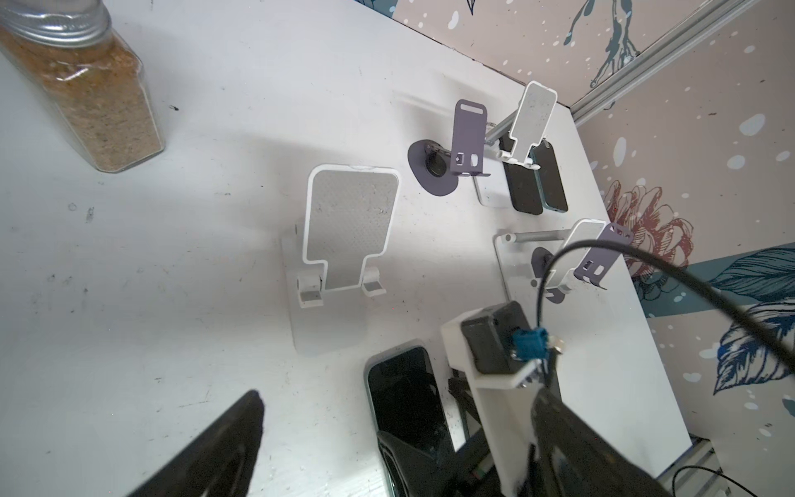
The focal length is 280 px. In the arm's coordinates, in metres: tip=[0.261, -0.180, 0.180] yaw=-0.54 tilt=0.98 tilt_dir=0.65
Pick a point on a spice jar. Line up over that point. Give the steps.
Spice jar: at (64, 45)
Where the gripper would land: (291, 387)
Error right in the picture ≈ -0.149 m
Error up in the picture ≈ 0.150 m
Picture right, in the arm's axes = (cos(yaw), sin(yaw)) = (cos(-0.54), sin(-0.54)) = (0.858, -0.514)
Picture up, in the arm's axes = (-sin(yaw), cos(yaw)) = (0.514, 0.858)
Move = error right × picture right + error up × picture up = -0.149 × (0.858, -0.514) + 0.150 × (0.514, 0.858) = (-0.051, 0.205) m
Goal = tip + move = (0.261, -0.180) + (-0.051, 0.205) = (0.210, 0.025) m
Distance to move = √((-0.051)² + 0.205²) = 0.211 m
Lined up before moving (within 0.02 m)? 0.211 ≥ 0.02, so no
